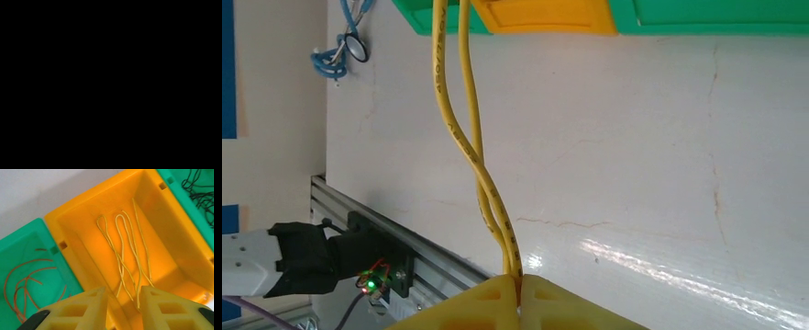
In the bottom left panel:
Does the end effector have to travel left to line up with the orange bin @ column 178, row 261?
nope
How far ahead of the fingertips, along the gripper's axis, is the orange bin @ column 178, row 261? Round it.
~0.10 m
